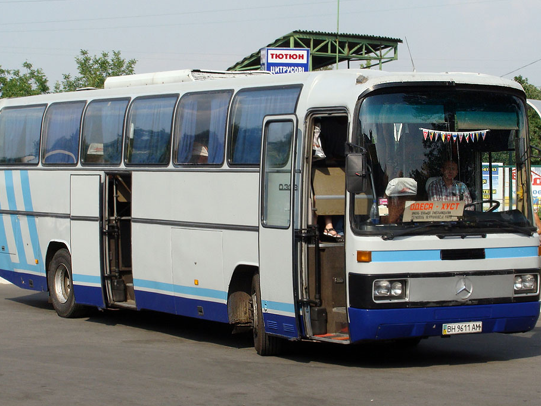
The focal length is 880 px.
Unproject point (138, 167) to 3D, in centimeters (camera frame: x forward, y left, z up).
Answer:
(1196, 180, 48)

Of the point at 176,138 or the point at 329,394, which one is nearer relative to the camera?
the point at 329,394

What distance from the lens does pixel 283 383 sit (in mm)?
8374

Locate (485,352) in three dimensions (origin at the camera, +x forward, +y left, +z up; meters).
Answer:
(10.13, -2.49, -1.73)

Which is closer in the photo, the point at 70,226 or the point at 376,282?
the point at 376,282

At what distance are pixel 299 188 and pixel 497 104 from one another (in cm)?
225

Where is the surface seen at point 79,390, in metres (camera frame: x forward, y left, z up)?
(8.02, 1.75, -1.71)

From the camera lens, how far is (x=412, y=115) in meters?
8.79

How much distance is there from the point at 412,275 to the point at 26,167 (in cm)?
790

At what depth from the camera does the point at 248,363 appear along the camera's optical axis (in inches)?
374

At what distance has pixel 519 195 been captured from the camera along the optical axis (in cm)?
929

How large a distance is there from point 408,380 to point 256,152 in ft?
10.3

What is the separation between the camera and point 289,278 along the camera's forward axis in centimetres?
933

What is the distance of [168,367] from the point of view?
925cm

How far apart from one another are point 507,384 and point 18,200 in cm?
911

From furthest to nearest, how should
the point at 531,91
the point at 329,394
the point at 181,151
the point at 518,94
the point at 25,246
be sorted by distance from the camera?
the point at 531,91 > the point at 25,246 > the point at 181,151 > the point at 518,94 > the point at 329,394

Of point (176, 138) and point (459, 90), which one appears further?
point (176, 138)

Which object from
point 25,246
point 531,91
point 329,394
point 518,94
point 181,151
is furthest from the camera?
point 531,91

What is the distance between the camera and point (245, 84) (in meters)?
10.4

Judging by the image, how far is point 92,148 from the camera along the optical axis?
12863 mm

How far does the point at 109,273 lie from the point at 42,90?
61.6 m

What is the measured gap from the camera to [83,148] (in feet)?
42.8

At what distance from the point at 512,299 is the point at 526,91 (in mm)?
38060
